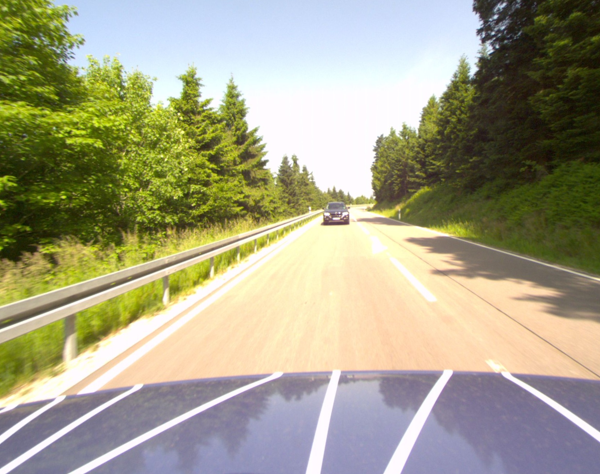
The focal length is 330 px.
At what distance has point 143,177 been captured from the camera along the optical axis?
1774 cm

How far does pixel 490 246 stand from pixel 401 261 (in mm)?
4909

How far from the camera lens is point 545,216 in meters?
11.9

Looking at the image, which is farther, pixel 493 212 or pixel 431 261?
pixel 493 212

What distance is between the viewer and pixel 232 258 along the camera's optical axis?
9459mm

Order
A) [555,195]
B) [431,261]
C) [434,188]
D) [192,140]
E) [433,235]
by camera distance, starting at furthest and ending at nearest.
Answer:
[434,188], [192,140], [433,235], [555,195], [431,261]

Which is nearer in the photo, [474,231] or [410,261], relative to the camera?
[410,261]

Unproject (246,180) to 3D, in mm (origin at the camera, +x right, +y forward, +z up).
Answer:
(-4683, 30135, 5130)

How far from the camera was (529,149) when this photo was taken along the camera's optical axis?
51.7 feet

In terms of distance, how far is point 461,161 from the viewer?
2762 cm

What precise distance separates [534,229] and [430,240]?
3.92m

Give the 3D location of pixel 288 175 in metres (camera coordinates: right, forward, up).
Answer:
(-2.03, 66.02, 12.33)

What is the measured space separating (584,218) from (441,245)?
464 centimetres

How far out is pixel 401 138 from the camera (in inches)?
2077

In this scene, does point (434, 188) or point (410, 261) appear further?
point (434, 188)

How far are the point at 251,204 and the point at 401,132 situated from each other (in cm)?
3618

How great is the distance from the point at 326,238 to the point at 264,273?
8026 millimetres

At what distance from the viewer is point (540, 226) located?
11438 millimetres

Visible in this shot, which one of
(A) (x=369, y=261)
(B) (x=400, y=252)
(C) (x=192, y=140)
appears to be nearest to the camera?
(A) (x=369, y=261)

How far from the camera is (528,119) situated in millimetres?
16565

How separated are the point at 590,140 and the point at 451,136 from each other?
16.9 m

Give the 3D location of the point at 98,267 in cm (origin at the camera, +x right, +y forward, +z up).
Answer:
(-358, 650, -51)

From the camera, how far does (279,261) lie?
1015 cm
